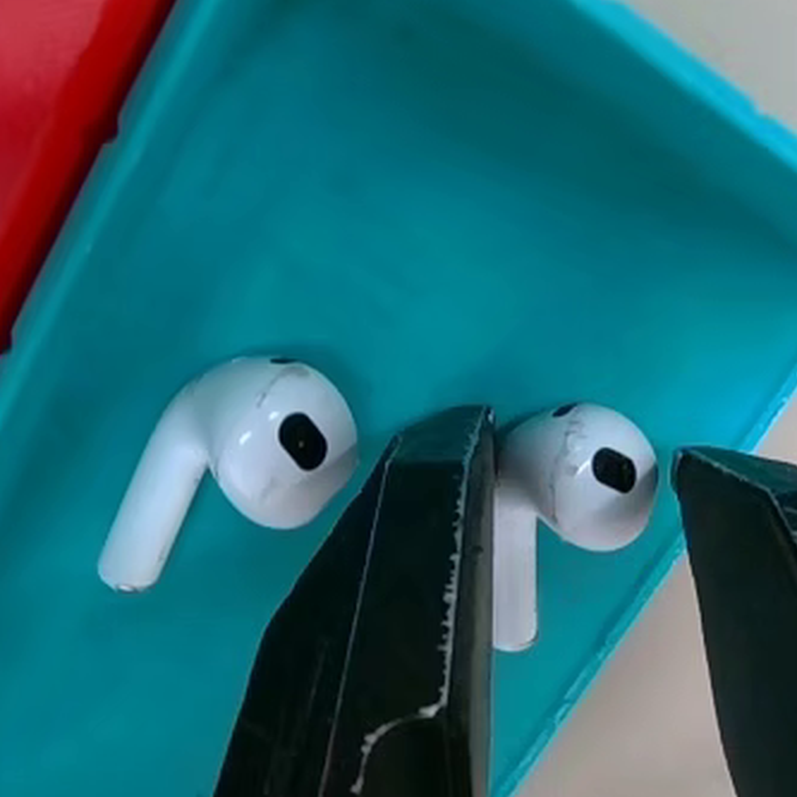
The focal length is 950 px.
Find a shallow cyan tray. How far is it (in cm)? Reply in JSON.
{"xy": [408, 166], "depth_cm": 9.5}
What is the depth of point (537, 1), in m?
0.066
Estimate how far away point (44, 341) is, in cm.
7.6
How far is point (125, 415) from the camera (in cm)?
9.6
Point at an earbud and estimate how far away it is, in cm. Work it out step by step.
Position in the image: (269, 424)
Opposite edges: (124, 500), (348, 410)
Apparent size = sqrt((348 - 124)^2 + (500 - 410)^2) = 241 px
Physical size: about 2.4 cm
Depth = focal length * physical size / apparent size = 950 * 2.4 / 241 = 9.5 cm
